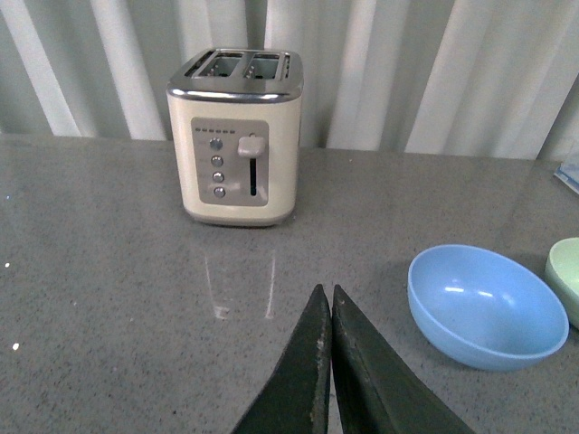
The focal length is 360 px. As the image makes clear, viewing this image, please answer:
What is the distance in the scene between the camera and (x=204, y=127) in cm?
38.8

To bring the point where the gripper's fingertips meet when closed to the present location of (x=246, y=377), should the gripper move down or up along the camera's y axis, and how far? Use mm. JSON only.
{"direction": "down", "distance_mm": 110}

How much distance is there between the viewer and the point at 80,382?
296 millimetres

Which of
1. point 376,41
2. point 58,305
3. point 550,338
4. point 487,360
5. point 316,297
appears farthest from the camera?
point 376,41

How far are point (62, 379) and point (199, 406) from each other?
120 millimetres

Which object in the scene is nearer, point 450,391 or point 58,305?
point 450,391

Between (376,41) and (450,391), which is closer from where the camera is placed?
(450,391)

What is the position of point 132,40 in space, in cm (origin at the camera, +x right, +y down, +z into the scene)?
(-26.4, -30.8, 60.4)

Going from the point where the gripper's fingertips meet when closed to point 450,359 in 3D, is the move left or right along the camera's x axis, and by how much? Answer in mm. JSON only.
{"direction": "right", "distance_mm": 138}

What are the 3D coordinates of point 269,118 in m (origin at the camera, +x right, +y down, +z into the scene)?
(-0.021, -0.109, 0.381)

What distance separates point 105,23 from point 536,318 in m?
0.718

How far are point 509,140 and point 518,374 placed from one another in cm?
51.2

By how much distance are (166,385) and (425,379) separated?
0.219 metres

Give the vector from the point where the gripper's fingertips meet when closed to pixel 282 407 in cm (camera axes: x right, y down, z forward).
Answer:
(-1.0, 0.9, -4.2)

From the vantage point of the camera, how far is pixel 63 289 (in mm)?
382

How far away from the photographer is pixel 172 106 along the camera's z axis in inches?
15.37

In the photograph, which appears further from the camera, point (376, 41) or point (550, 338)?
point (376, 41)

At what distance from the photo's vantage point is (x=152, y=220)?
497 mm

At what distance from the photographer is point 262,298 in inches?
15.00

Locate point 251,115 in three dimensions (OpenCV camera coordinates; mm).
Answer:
(-40, -112, 378)

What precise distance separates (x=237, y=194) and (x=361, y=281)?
17.7 cm

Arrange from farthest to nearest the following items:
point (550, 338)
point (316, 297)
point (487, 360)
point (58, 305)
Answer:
point (58, 305) > point (550, 338) > point (487, 360) > point (316, 297)

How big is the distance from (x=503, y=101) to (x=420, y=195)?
0.855ft

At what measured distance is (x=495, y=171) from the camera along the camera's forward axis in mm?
665

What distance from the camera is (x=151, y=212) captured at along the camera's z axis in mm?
512

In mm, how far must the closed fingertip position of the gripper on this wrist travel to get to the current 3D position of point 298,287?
300

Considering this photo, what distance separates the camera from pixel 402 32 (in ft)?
1.895
